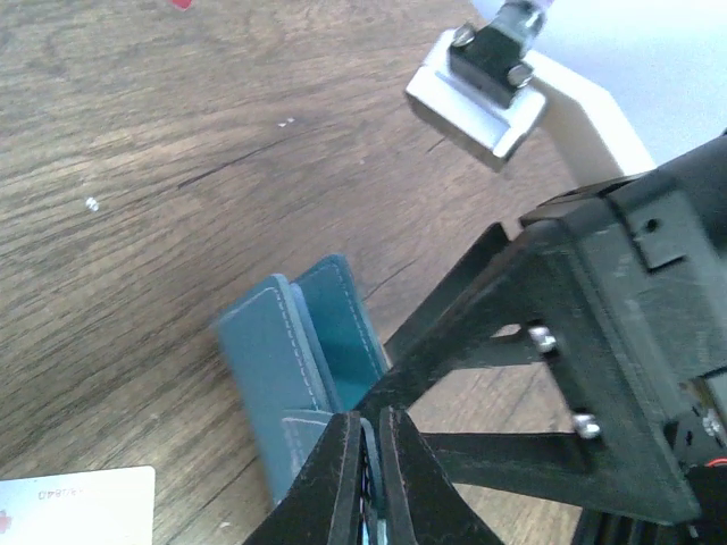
The distance from the holder near column 298, row 361 to the white card near column 80, row 500 is 3.7in.
The camera sees point column 285, row 393 at a depth of 5.8in.
The actual distance between point column 448, row 118 and point column 584, row 72 is close to 18.6in.
A straight line from point column 304, row 161 to point column 482, row 64 would be 6.4in long.
